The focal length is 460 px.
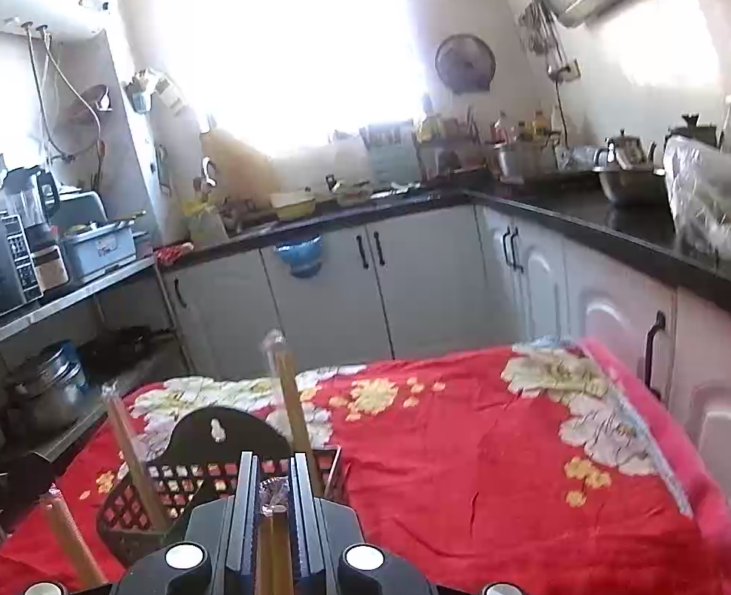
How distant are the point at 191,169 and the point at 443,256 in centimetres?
133.8

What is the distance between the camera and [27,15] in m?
1.168

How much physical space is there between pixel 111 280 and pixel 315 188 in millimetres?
1115

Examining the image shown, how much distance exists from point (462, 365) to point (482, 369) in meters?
0.030

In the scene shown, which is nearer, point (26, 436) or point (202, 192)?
point (26, 436)

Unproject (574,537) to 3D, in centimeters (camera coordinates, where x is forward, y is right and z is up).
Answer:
(28.8, 17.0, -17.2)

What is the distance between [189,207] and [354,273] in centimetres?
99.3

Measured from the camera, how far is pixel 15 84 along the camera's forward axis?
1355 millimetres

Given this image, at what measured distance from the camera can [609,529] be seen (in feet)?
0.932

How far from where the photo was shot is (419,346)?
1782 mm

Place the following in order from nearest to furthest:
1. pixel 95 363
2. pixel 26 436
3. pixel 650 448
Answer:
pixel 650 448 → pixel 26 436 → pixel 95 363

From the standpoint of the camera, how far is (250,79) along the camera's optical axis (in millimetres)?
2128

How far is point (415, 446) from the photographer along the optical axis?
0.468 meters

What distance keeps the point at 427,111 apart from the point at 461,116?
16.3 cm

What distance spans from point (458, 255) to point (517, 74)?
1.055 metres

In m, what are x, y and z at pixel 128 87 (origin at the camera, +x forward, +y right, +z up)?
(1.830, -1.080, 1.068)

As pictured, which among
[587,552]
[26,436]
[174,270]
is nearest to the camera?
[587,552]

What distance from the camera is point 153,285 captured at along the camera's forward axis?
170.7cm

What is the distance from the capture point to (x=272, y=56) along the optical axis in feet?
6.888

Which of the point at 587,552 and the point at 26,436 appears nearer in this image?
the point at 587,552

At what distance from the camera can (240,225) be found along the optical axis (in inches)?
82.59

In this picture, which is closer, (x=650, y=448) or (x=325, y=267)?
(x=650, y=448)

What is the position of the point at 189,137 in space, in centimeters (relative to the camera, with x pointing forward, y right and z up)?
(211.1, -85.6, 84.2)
